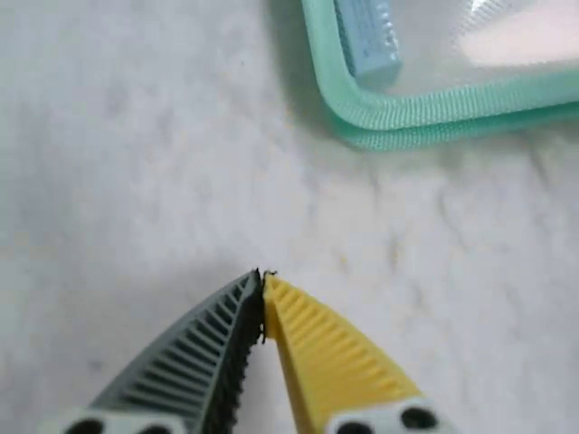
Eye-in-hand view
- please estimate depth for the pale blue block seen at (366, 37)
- Approx. 0.172 m.
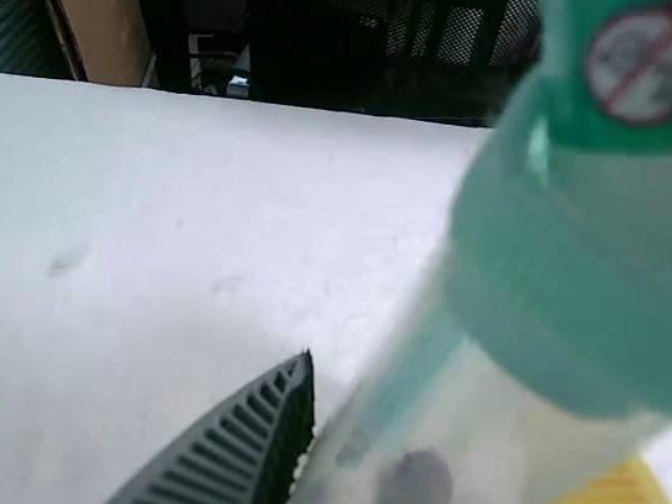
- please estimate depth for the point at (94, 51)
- Approx. 0.997 m.
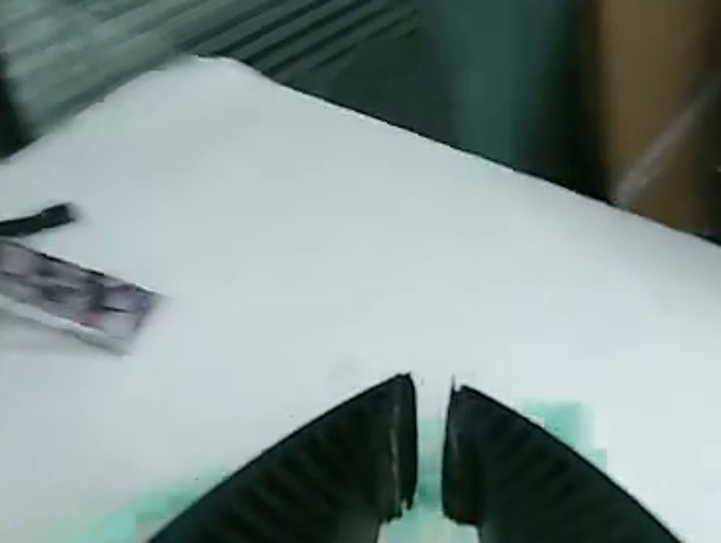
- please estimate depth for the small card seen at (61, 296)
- Approx. 0.546 m.
